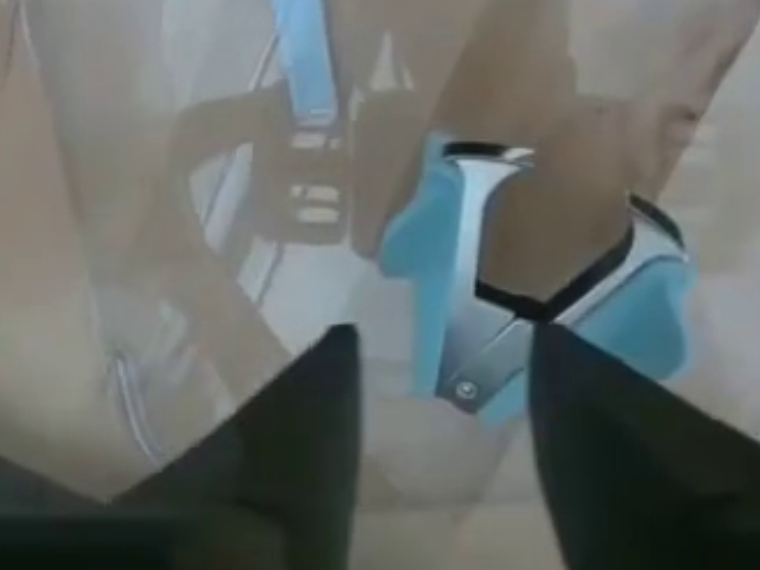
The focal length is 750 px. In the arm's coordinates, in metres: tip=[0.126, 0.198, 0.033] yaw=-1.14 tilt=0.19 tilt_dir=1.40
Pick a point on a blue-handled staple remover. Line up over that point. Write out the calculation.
Blue-handled staple remover: at (619, 304)
Going straight down, the gripper lands at: (458, 331)
Error right in the image ≈ 0.025 m
Error up in the image ≈ 0.003 m
Image right, in the arm's axes = (cos(yaw), sin(yaw)) = (cos(-1.14), sin(-1.14)) = (0.418, -0.909)
Image up, in the arm's axes = (-sin(yaw), cos(yaw)) = (0.909, 0.418)
Move = error right * image right + error up * image up = 0.025 * (0.418, -0.909) + 0.003 * (0.909, 0.418) = (0.013, -0.021) m
Target = tip + move = (0.126, 0.198) + (0.013, -0.021) = (0.139, 0.177) m
Length of the move = sqrt(0.013^2 + (-0.021)^2) = 0.025 m
Already lined up (within 0.02 m)? 0.025 >= 0.02, so no
